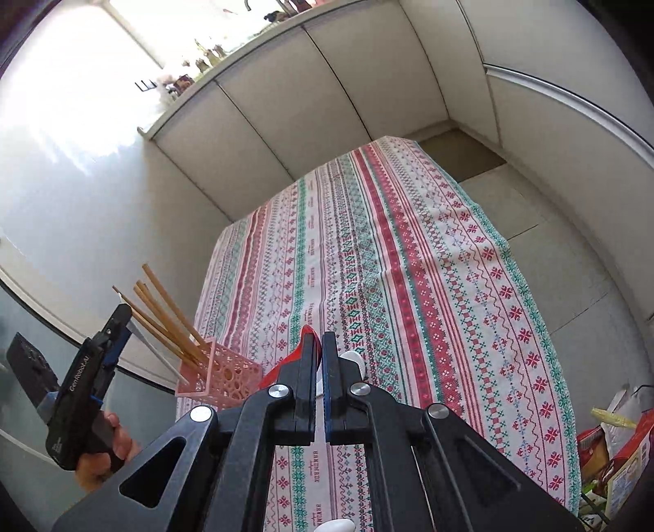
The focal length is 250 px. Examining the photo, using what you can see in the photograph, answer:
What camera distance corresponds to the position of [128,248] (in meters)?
0.64

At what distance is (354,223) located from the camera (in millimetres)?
438

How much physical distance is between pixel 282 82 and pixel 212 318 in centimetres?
89.9

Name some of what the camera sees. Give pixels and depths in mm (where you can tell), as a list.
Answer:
- white spoon (355, 358)
- red spoon (308, 330)
- basket (229, 377): 293 mm

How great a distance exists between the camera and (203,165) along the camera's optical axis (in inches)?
39.69

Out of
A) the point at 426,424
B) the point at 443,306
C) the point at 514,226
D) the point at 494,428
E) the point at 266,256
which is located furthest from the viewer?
the point at 514,226

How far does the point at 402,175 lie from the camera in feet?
1.46

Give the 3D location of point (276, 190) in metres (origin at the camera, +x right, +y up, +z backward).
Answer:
(-0.213, 0.414, -1.162)

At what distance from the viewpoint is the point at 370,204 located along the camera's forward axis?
1.464 ft

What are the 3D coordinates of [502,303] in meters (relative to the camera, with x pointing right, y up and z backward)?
(0.208, -0.032, -0.230)

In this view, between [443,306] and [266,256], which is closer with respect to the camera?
[443,306]

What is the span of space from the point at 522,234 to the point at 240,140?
44.22 inches

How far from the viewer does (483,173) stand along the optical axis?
2.483 ft

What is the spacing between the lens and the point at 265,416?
0.07 meters

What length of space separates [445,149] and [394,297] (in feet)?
3.25

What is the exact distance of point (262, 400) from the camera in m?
0.07

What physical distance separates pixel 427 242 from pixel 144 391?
2.151ft

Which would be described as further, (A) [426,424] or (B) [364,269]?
(B) [364,269]
